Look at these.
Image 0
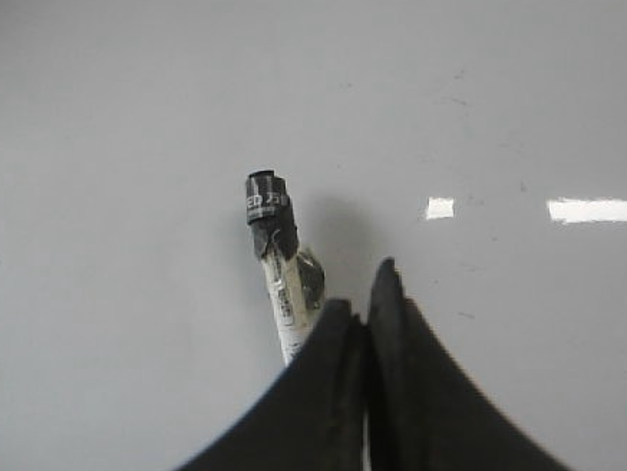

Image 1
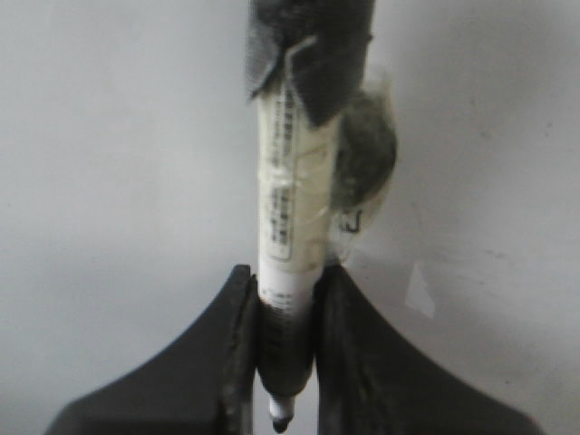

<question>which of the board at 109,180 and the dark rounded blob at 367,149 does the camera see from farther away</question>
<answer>The board</answer>
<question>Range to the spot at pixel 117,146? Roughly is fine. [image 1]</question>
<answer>0.12m</answer>
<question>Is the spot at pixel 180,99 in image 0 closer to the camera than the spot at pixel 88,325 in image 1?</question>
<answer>No</answer>
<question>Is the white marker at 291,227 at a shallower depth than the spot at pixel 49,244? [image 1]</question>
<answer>Yes</answer>
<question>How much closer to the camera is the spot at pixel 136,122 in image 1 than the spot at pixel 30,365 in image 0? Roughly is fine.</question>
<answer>0.26m</answer>
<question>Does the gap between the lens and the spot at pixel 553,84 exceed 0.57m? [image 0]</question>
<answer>No</answer>
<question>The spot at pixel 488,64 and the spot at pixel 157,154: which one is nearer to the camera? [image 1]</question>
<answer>The spot at pixel 488,64</answer>
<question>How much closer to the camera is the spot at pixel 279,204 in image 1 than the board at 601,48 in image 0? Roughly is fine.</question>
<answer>0.26m</answer>
